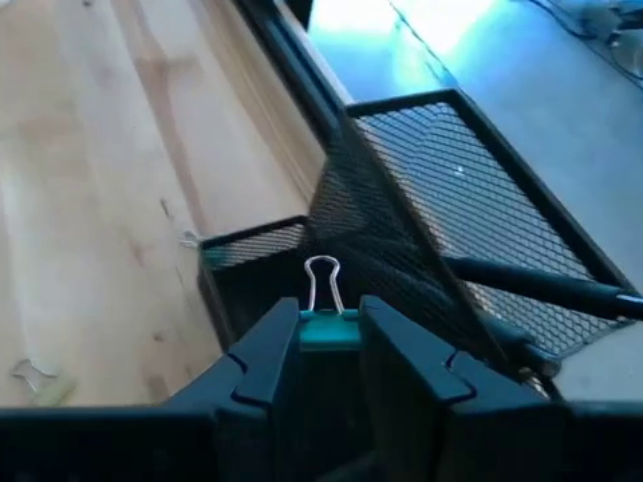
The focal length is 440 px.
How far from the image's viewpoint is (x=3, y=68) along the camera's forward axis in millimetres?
255

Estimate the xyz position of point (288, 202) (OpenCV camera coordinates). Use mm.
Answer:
(-19, -22, 253)

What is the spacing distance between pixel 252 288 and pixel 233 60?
0.19 metres

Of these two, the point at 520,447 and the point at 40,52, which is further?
the point at 40,52

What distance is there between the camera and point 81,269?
0.657 feet

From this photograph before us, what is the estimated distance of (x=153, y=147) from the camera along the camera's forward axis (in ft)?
0.82

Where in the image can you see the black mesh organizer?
(444, 214)

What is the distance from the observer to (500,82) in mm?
2044

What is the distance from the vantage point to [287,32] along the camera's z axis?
12.68 inches

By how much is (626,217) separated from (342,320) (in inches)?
77.84

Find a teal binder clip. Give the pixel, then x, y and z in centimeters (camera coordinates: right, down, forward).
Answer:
(323, 322), at (0.0, 2.1, 11.2)

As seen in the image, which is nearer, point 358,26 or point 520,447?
point 520,447

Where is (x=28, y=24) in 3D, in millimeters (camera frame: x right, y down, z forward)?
(-200, -148, 282)

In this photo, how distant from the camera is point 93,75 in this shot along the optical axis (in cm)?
27.1

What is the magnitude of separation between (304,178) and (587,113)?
2.25 meters

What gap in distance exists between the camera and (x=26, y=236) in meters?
0.20

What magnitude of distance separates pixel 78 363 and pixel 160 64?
207mm

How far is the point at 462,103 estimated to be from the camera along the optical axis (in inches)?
6.65

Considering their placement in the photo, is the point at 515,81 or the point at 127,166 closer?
the point at 127,166
